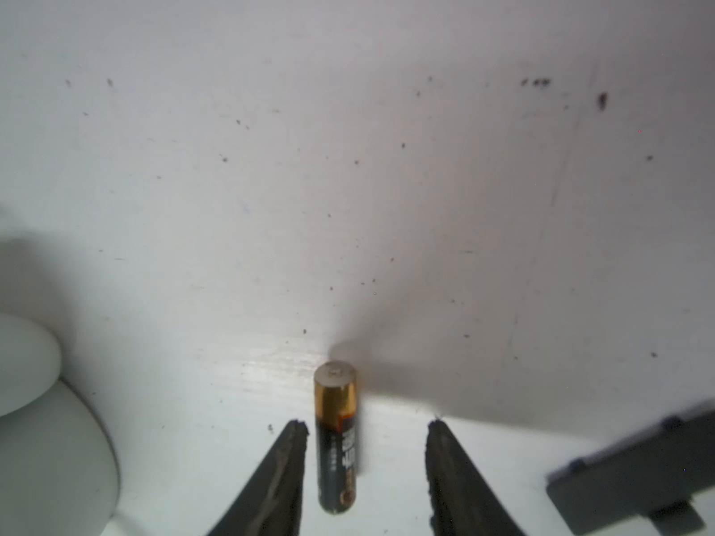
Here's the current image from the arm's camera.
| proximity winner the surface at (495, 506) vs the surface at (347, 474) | surface at (495, 506) |
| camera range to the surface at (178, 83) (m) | 0.094 |
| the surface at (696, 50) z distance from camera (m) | 0.071 |
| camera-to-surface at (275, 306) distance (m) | 0.107 |
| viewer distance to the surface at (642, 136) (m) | 0.077 |
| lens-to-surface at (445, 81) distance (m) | 0.082 |
